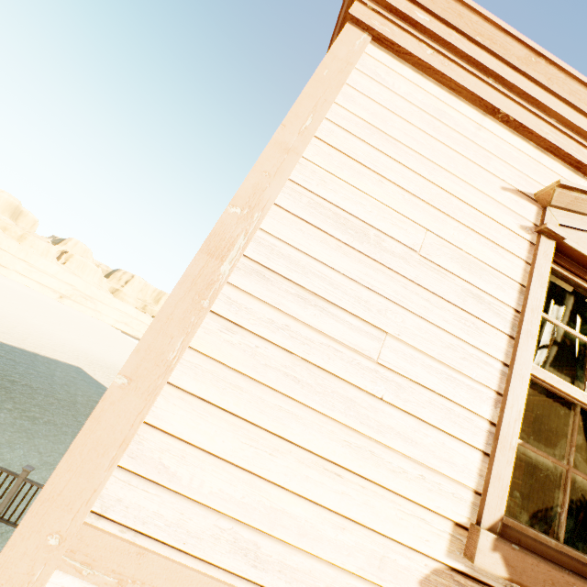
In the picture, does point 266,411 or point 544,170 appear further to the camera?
point 544,170

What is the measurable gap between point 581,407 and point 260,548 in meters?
1.99

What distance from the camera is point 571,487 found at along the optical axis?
1815mm

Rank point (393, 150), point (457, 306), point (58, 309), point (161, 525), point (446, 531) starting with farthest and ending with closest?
point (58, 309), point (393, 150), point (457, 306), point (446, 531), point (161, 525)

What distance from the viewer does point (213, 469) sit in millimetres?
1156

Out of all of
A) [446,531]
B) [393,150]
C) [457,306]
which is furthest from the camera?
[393,150]

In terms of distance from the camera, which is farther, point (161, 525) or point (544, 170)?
point (544, 170)

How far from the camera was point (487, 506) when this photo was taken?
133 cm

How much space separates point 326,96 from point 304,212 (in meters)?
0.76

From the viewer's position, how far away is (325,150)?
5.39 feet

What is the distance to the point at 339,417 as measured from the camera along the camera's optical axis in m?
1.31

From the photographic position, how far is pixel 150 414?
3.79 ft

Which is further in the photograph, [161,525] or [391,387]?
[391,387]

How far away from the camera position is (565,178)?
2033 millimetres

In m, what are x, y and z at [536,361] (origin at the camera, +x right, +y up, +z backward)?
(1.58, -0.45, -1.92)

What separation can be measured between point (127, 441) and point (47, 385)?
17.3m

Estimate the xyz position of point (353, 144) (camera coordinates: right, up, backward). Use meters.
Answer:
(0.35, 0.86, -1.70)

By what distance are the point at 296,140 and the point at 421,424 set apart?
1570mm

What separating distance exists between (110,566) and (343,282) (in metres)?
1.40

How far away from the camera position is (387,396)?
1.38m

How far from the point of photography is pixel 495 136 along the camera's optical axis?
6.50 ft

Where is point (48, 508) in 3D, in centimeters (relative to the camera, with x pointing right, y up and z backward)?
(-84, -73, -100)

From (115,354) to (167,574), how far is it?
40338 millimetres
